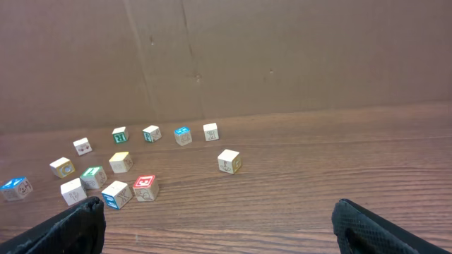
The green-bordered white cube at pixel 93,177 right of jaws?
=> No.
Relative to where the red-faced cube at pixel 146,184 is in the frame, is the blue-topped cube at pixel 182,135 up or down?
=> up
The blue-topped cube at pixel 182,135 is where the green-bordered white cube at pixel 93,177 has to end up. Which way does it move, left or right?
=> right
